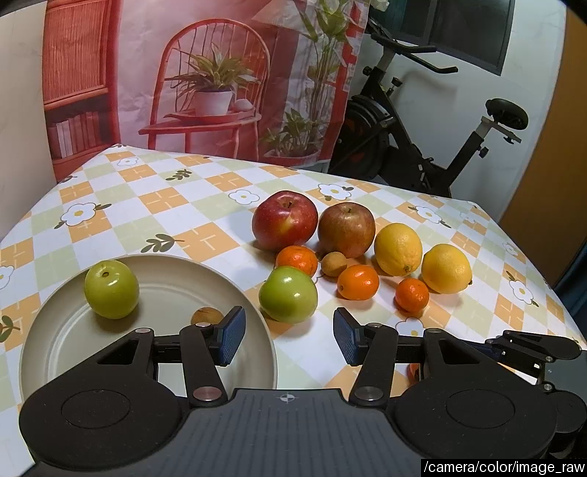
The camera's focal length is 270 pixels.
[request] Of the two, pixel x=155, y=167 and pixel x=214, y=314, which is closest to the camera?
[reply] pixel x=214, y=314
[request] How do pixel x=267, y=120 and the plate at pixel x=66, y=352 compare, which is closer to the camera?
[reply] plate at pixel x=66, y=352
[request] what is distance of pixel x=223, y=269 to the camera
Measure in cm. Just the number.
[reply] 26.5
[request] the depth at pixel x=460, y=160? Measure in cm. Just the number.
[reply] 98.2
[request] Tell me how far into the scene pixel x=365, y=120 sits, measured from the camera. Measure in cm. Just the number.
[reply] 123.2
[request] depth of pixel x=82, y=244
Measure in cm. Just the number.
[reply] 24.8
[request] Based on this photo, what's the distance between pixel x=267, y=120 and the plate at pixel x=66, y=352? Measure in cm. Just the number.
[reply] 100.7
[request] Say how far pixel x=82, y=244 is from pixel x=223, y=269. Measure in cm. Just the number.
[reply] 17.3
